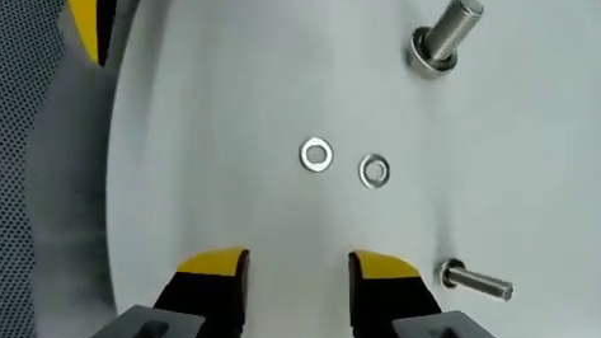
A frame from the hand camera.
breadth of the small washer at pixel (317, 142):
0.7 in
